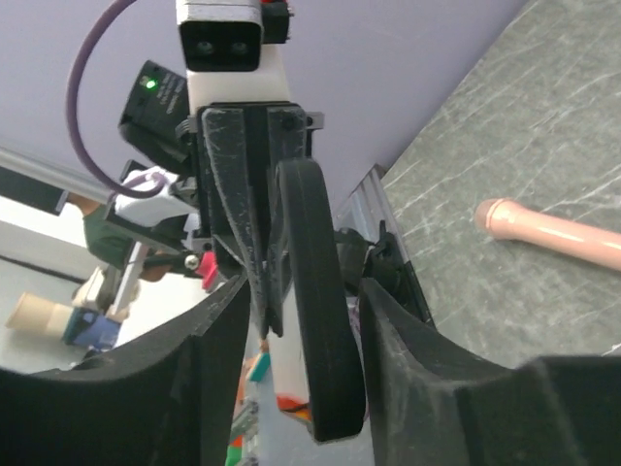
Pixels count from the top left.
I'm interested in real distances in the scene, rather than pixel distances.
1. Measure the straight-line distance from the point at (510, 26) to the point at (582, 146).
Just about 29.7 centimetres.
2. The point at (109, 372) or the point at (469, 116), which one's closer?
The closer one is the point at (109, 372).
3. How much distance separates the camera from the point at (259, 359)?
Looks like 95.7 centimetres.
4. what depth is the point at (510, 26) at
It's roughly 65.4 centimetres from the lens.
